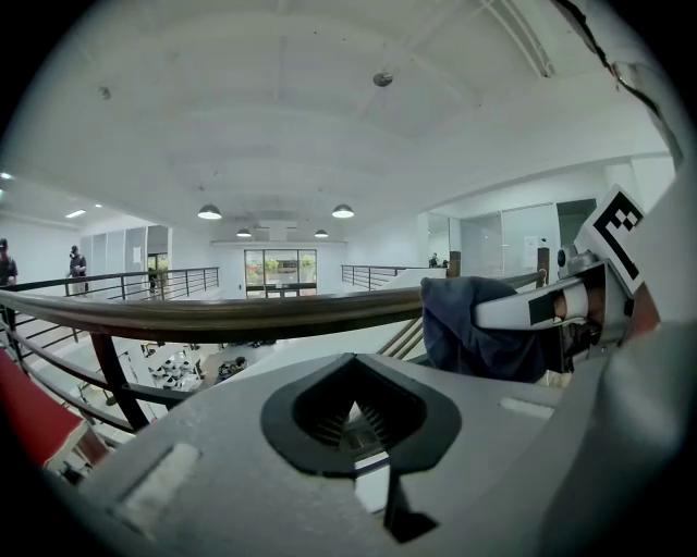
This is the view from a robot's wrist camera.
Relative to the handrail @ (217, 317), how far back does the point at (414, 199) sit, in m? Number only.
2.88
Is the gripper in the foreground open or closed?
The gripper appears to be open.
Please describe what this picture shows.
The picture shows a fisheye view from an upper level of a bright white interior, with a railing running across the scene, a dark cloth by the rail next to a second gripper device bearing a black-and-white marker, and people standing in the background on the left.
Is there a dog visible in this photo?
No, there is no dog visible in this photo.
